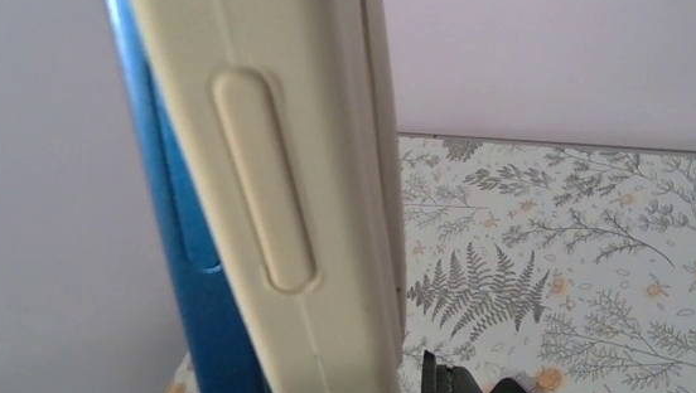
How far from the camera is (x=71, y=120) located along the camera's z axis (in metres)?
0.703

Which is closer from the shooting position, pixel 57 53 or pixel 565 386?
pixel 565 386

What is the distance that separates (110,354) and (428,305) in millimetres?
481

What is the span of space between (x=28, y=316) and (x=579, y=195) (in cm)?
66.5

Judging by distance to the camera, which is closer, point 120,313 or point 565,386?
point 565,386

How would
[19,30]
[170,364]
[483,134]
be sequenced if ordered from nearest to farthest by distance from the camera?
[483,134], [19,30], [170,364]

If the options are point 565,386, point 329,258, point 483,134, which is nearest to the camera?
point 329,258

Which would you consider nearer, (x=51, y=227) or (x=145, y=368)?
(x=51, y=227)

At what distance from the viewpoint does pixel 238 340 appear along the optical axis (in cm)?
6.0

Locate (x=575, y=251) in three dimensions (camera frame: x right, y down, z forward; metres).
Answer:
(0.199, 0.048, 0.455)

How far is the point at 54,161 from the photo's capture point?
0.698 meters

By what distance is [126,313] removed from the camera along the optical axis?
77.4 centimetres

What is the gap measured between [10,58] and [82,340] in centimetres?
36.2

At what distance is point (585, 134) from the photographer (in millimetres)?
503

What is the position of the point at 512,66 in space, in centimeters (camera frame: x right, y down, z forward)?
(14.5, -11.4, 46.5)

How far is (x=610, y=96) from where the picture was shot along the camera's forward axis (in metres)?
0.432

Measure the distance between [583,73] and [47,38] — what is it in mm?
607

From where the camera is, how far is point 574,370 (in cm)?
40.2

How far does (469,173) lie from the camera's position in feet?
1.941

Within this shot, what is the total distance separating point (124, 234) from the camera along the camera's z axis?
759 millimetres

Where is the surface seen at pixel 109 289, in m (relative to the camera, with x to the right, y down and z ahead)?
(-0.320, 0.125, 0.756)

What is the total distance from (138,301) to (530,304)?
21.93 inches
